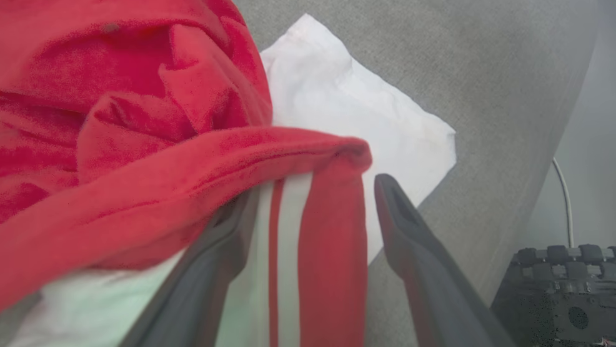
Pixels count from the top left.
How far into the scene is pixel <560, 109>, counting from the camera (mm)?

217 mm

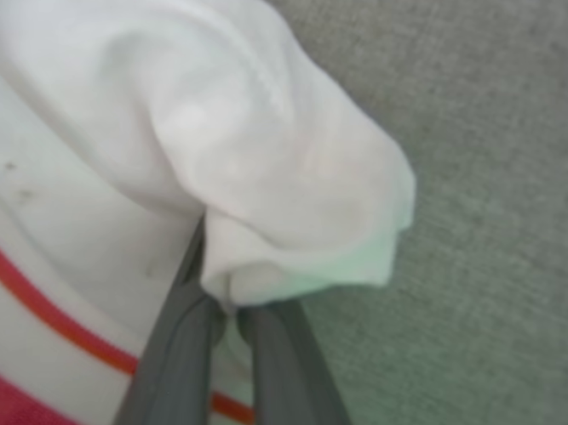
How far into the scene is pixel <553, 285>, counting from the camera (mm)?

95 mm

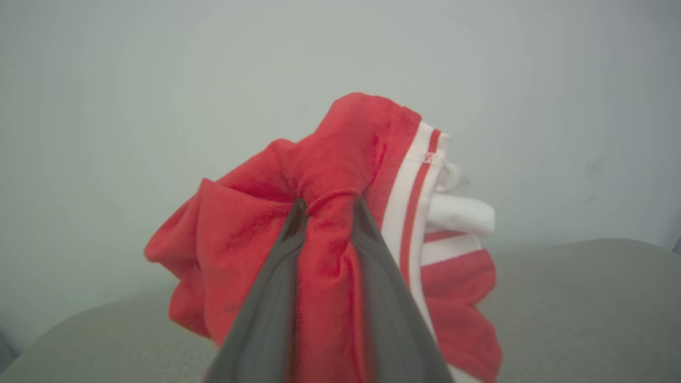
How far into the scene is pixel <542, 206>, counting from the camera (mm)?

611 mm

